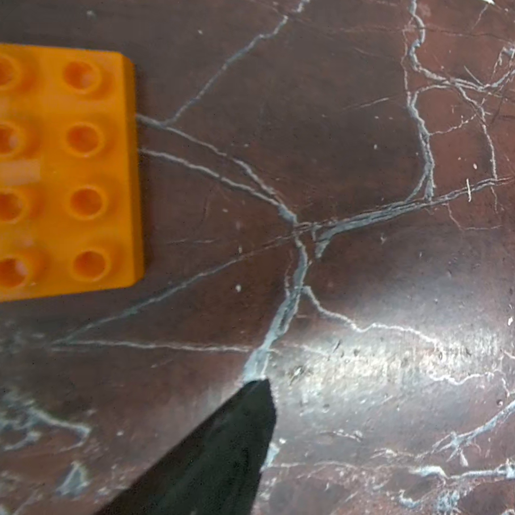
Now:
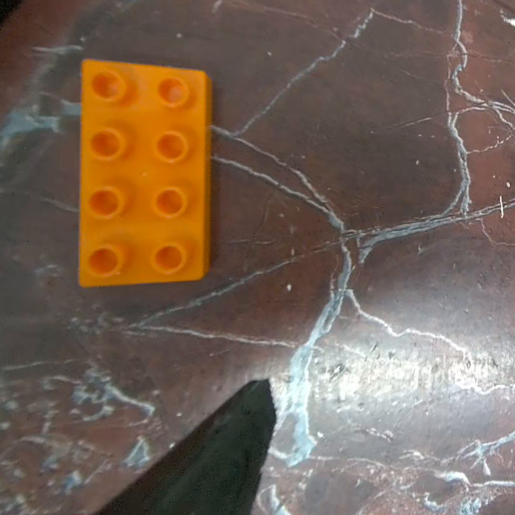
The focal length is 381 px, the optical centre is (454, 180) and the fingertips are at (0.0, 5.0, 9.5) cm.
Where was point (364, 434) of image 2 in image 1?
[331, 436]
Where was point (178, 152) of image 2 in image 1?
[93, 145]
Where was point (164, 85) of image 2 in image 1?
[71, 69]
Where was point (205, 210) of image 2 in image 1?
[133, 209]
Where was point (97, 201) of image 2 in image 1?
out of view
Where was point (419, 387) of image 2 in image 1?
[389, 383]
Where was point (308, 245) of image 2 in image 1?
[257, 241]
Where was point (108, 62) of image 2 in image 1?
out of view
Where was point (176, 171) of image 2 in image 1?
[93, 167]
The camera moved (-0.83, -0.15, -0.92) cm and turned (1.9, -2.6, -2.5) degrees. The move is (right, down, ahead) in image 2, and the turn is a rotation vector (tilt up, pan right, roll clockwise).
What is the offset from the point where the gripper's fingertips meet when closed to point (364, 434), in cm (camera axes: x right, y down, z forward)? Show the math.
In image 1: (331, 436)
Lens distortion: small
With the camera's turn undone = (331, 436) rotated by (-1.9, 2.6, 2.5) degrees = (336, 446)
Shift in x = 336 - 364 = -28 px
Pixels from centre = 336 - 454 = -118 px
Depth = (focal length × move right - pixels from centre × move ahead) / shift = (381 × (-0.83) - (-118) × (-0.92)) / (-28) = (-316.23 - 108.56) / (-28) = -424.79 / (-28) = 15.2 cm
Right of the camera ≈ -3.6 cm
Down from the camera ≈ 9.5 cm
From the fingertips = (right, down, depth) - fingertips = (-3.6, 9.5, 15.2) - (0.0, 5.0, 9.5) = (-3.6, 4.5, 5.7) cm
Would closing now pinch that exact spot? no
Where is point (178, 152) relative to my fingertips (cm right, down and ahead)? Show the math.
In image 1: (93, 145)
Lens distortion: small
With the camera's turn undone = (93, 145) rotated by (-1.9, 2.6, 2.5) degrees = (127, 144)
Shift in x = 127 - 178 = -51 px
Pixels from centre = 127 - 454 = -327 px
Depth = (focal length × move right - pixels from centre × move ahead) / shift = (381 × (-0.83) - (-327) × (-0.92)) / (-51) = (-316.23 - 300.84) / (-51) = -617.07 / (-51) = 12.1 cm
Right of the camera = (x - centre x) × depth / focal length = (178 - 454) × 12.1 / 381 = -8.8 cm
Down from the camera = (y - centre y) × depth / focal length = (152 - 180) × 12.1 / 381 = -0.9 cm
From the fingertips = (right, down, depth) - fingertips = (-8.8, -0.9, 12.1) - (0.0, 5.0, 9.5) = (-8.8, -5.9, 2.6) cm
Would closing now pinch that exact spot? no
